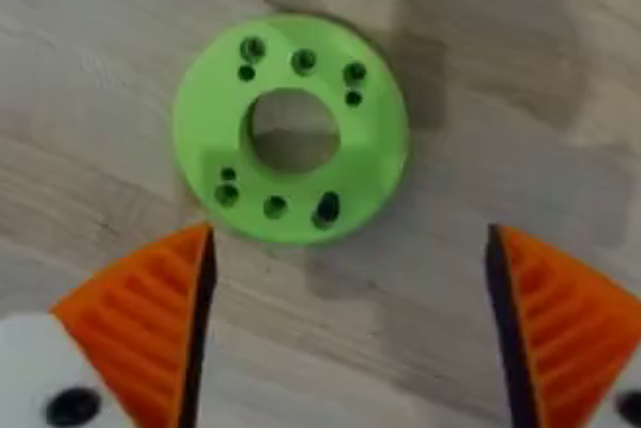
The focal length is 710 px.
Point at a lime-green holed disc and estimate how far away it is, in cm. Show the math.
Pixel: (291, 51)
Edges: (173, 128), (407, 128)
Apparent span = 407 - 173 = 234 px
Real span: about 8.7 cm
Depth = focal length * real span / apparent span = 710 * 8.7 / 234 = 26.4 cm
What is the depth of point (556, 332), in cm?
13.6
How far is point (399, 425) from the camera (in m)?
0.330
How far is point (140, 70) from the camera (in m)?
0.277
